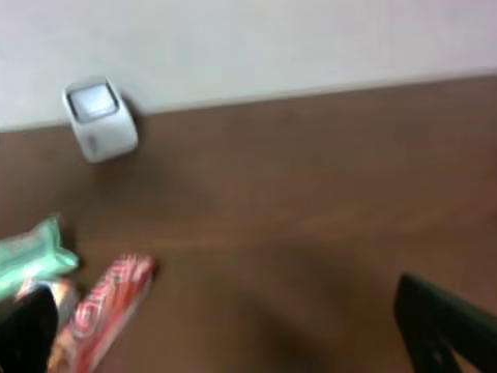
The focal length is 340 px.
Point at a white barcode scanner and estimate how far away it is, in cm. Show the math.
Location: (98, 113)
Edges: (72, 128), (127, 108)
Span in pixels = sqrt((127 - 72)**2 + (128 - 108)**2) = 59 px
True span ~ 8.5 cm
Depth = focal length * true span / span in pixels = 340 * 8.5 / 59 = 49.0 cm
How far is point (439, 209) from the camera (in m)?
0.373
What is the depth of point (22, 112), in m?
0.641
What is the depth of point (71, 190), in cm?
47.8
